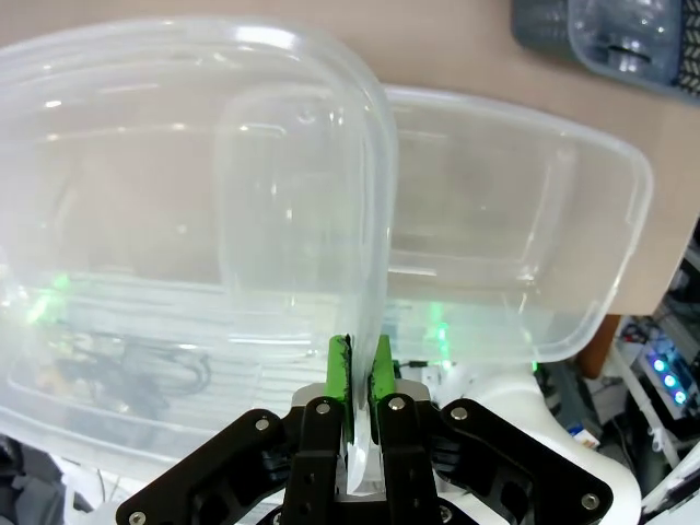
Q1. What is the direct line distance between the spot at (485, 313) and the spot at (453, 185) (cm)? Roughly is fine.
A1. 15 centimetres

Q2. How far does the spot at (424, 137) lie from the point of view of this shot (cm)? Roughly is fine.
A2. 33 centimetres

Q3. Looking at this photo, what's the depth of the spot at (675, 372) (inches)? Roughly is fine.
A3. 58 inches

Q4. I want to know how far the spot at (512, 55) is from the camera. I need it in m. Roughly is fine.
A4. 0.29 metres

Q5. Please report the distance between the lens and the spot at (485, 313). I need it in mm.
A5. 422 millimetres

